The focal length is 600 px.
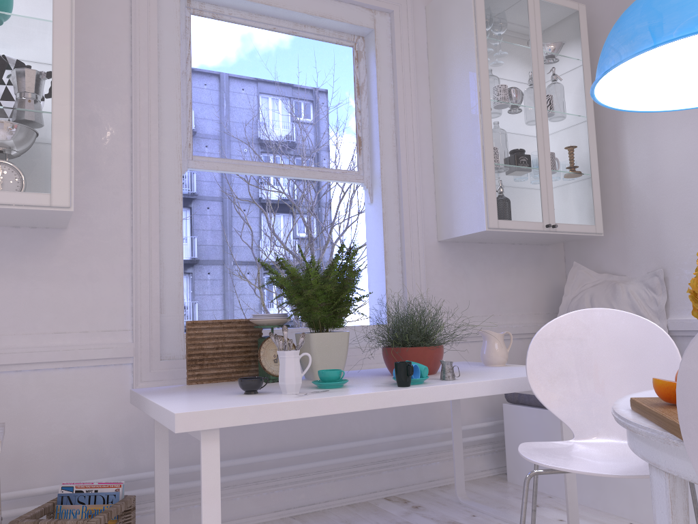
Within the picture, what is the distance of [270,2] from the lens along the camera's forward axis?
294 cm

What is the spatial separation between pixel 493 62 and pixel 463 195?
2.22 feet

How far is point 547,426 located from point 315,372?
1.25 meters

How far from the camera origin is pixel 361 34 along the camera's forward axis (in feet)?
10.7

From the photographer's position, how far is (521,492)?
2.84 meters

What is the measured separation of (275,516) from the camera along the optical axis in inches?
102

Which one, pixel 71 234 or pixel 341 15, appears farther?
pixel 341 15

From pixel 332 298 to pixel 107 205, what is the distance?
3.32 feet

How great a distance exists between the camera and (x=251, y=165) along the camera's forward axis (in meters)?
2.91

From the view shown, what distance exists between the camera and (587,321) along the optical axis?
6.27 feet

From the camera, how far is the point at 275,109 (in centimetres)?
302

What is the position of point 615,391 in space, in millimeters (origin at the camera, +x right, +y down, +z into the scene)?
(816, 396, 1854)

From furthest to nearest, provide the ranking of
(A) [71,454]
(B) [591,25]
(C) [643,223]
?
(B) [591,25] → (C) [643,223] → (A) [71,454]

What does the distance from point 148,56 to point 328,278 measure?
1293 mm

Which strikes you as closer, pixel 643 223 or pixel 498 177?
pixel 498 177

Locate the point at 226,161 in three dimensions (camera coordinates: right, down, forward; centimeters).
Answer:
(-58, -48, 286)

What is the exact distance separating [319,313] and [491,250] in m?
1.53

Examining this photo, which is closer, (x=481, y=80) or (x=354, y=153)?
(x=481, y=80)

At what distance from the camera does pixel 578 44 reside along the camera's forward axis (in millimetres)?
3324

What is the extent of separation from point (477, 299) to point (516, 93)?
1.10 metres

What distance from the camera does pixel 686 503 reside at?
1050mm

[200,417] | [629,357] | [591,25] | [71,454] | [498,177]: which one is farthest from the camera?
[591,25]

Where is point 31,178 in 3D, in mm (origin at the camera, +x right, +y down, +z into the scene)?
(-1039, -273, 1979)
